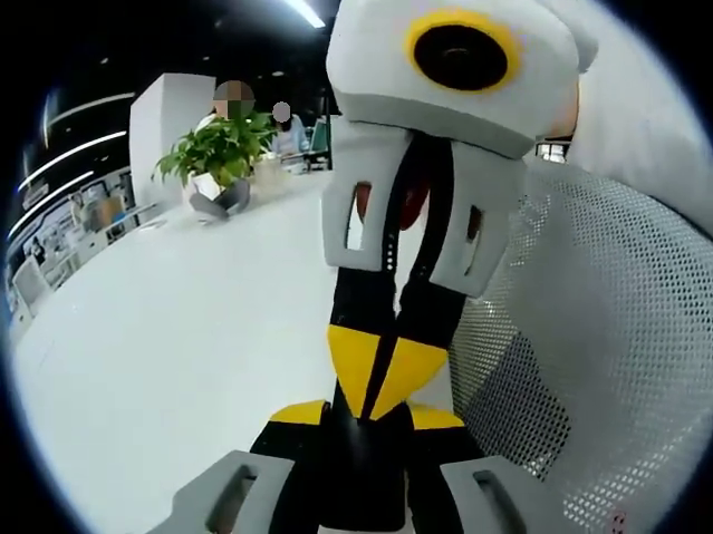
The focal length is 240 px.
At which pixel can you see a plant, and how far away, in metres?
(218, 149), 0.490 metres

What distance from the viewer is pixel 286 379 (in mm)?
139

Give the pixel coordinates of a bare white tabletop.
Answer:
(167,356)

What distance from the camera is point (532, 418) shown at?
0.087 meters

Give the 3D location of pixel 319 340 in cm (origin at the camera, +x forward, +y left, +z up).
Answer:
(17.1, 2.8, -5.6)

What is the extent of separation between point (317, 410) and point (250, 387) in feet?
0.236

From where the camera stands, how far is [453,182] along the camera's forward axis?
83 millimetres

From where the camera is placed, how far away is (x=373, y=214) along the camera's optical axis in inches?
3.44

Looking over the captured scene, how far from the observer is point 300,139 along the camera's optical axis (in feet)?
5.915

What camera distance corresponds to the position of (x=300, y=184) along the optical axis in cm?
92.1

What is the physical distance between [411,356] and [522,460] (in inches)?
4.04

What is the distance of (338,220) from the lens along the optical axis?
90 mm

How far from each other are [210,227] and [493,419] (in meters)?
0.588

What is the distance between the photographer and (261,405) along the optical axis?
4.71 inches

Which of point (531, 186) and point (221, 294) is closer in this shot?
point (531, 186)

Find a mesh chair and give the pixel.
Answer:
[603, 333]

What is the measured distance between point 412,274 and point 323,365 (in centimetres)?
9.8

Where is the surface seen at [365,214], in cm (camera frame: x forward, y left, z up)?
(8.9, -0.3, 2.0)

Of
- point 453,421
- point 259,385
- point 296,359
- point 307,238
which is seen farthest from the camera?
point 307,238

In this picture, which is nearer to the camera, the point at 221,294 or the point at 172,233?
the point at 221,294
